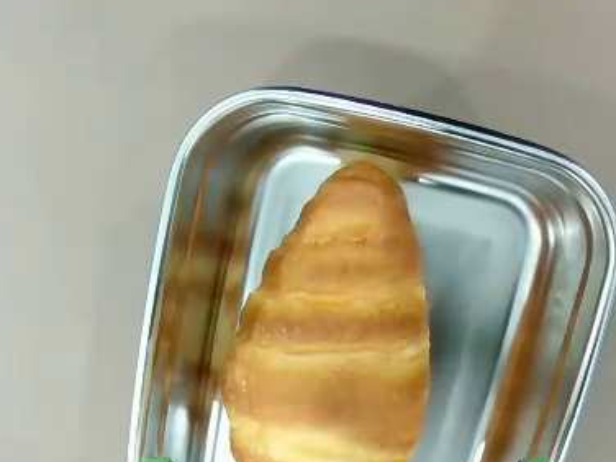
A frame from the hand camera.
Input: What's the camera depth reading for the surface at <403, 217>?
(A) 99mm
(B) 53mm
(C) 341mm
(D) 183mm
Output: D
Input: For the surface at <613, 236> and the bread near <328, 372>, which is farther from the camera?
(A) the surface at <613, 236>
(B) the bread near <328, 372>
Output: B
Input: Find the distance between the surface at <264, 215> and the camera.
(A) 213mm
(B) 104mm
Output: A
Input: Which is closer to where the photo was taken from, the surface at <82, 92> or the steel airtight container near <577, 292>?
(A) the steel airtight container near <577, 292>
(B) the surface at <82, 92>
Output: A
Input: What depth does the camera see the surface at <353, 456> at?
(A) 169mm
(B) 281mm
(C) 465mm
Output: A
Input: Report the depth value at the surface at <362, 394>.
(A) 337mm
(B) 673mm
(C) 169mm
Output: C
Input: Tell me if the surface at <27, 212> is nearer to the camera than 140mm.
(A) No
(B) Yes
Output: A
